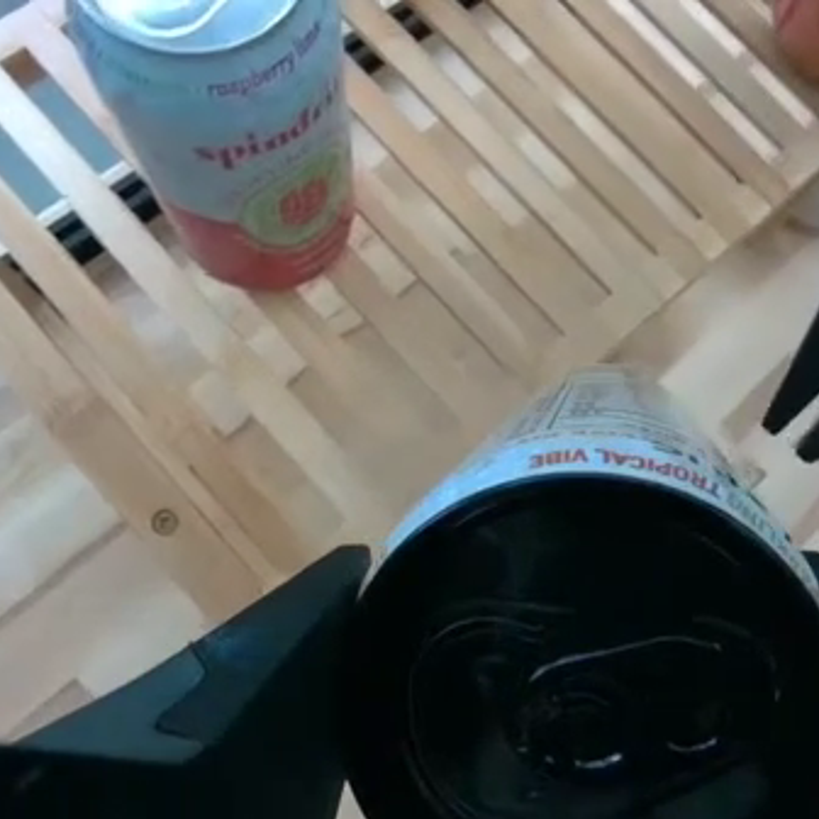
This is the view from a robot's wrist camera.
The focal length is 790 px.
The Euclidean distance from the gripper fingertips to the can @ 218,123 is 0.150 metres.
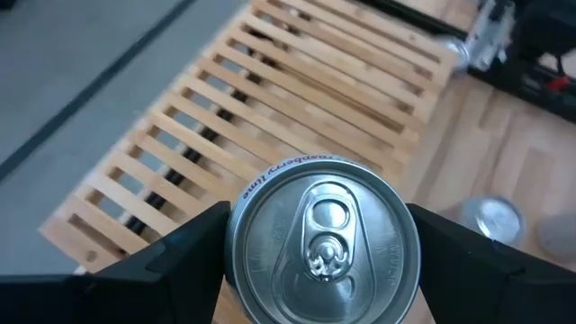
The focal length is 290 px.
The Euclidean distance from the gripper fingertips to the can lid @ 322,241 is 0.024 metres.
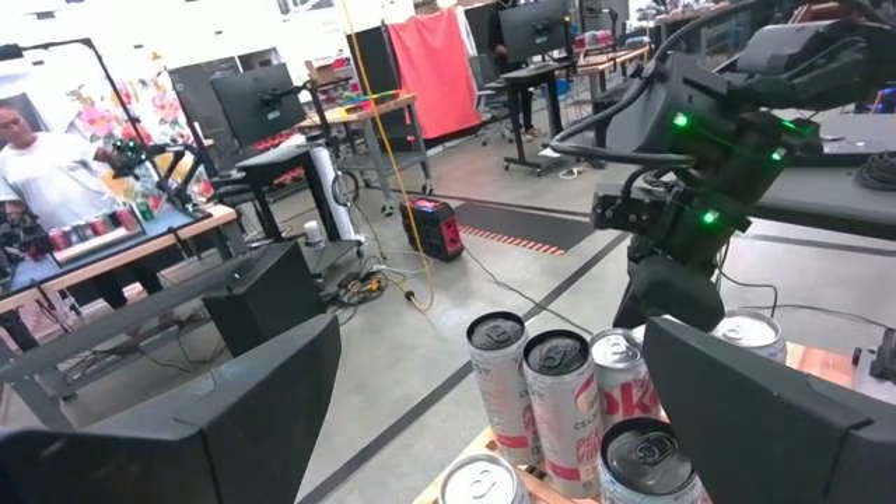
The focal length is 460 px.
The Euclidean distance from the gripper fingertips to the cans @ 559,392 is 0.266 metres.
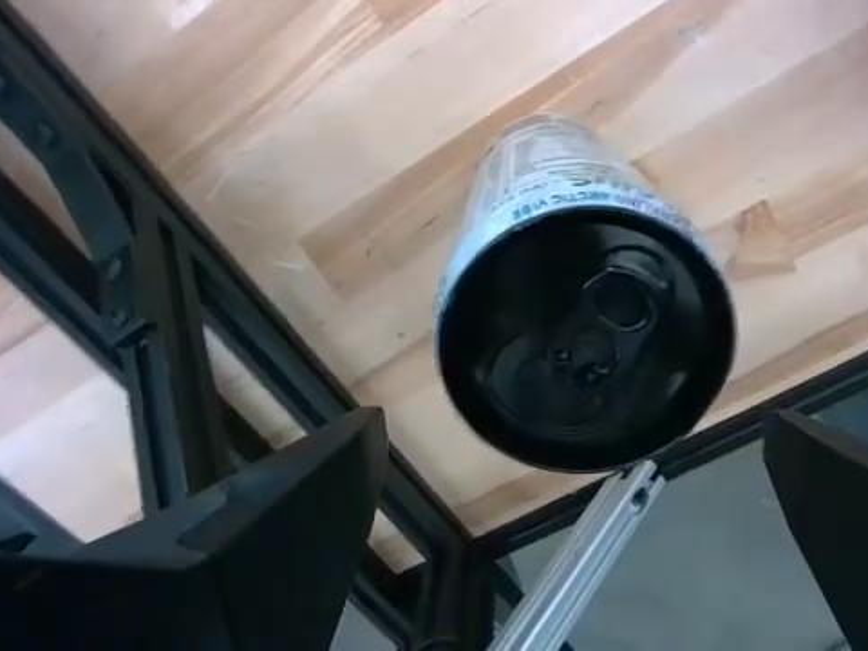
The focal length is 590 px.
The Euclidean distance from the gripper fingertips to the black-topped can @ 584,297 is 0.026 metres.
